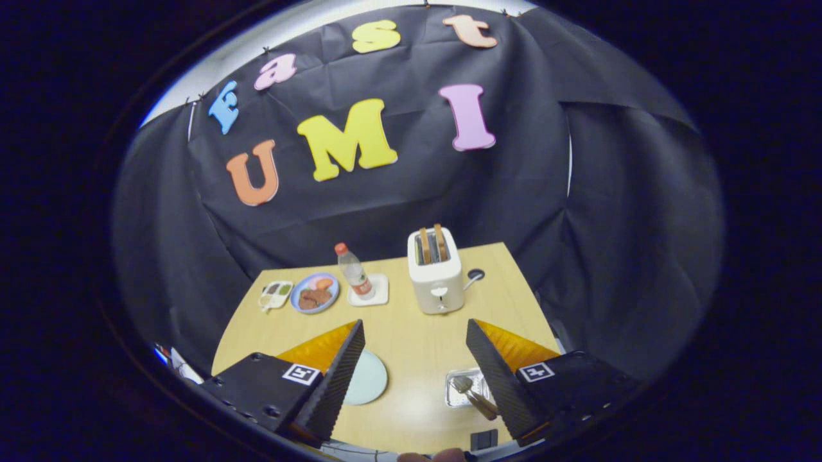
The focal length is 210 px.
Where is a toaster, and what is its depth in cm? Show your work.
Pixel: (437, 276)
Endpoints: (409, 277), (462, 264)
Apparent size = √((462 - 409)² + (277 - 264)²) = 55 px
True size ≈ 12.0 cm
Depth = focal length · true size / apparent size = 210 · 12.0 / 55 = 45.8 cm
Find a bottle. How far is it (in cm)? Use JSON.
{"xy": [354, 273], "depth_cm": 53.8}
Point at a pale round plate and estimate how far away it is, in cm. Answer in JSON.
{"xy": [369, 378], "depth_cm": 35.4}
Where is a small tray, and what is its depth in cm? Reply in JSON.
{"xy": [275, 295], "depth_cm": 63.0}
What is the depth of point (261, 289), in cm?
69.1
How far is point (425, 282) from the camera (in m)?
0.441
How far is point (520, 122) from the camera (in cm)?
57.3
